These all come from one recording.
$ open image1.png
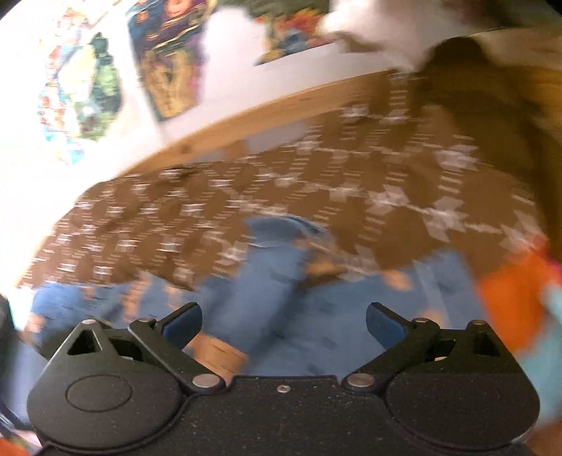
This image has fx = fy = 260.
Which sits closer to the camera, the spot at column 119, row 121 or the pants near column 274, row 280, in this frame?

the pants near column 274, row 280

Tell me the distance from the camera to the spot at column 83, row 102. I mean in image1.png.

around 0.529 meters

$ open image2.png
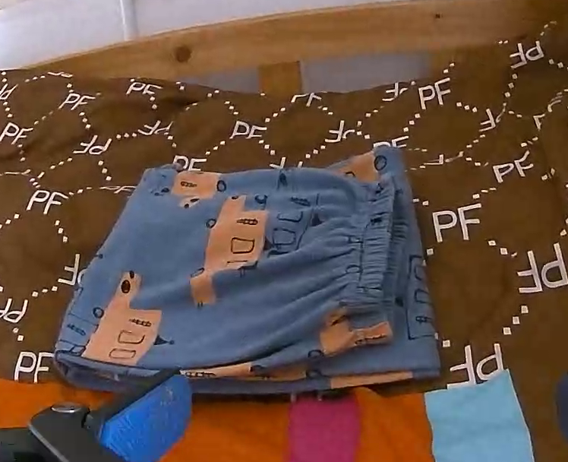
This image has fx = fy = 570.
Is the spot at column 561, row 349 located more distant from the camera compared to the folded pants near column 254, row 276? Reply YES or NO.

NO

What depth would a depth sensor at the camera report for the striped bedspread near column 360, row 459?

around 0.233 meters

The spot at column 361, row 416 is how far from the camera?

around 0.269 meters

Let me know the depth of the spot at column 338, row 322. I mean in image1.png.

around 0.215 meters

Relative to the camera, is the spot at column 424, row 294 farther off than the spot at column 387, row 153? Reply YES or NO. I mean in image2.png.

NO

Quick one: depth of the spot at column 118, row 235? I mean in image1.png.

around 0.436 meters

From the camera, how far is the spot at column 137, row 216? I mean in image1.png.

around 0.470 meters

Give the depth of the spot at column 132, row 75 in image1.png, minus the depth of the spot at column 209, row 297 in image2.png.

0.144 meters

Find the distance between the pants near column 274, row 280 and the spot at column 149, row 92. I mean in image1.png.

around 0.581 meters

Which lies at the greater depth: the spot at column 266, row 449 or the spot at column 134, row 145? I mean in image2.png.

the spot at column 134, row 145

